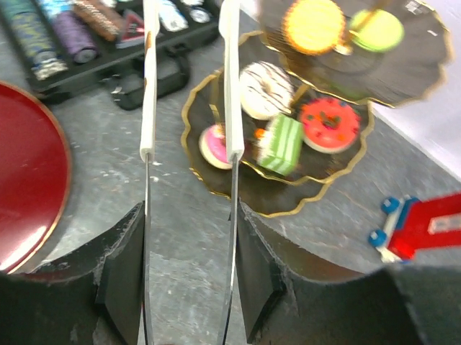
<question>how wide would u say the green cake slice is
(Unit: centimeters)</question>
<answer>4.4 cm.</answer>
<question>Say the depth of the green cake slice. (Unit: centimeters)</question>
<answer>34.5 cm.</answer>
